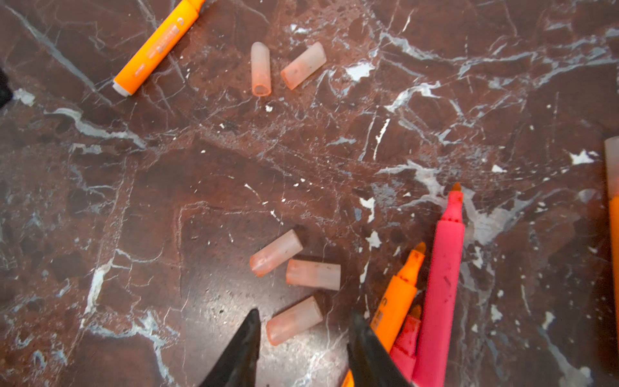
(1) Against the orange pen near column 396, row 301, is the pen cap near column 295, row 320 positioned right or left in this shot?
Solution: left
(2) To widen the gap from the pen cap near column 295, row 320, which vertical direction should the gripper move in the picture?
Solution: up
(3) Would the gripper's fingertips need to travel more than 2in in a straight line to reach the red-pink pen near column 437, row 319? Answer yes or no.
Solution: Yes.
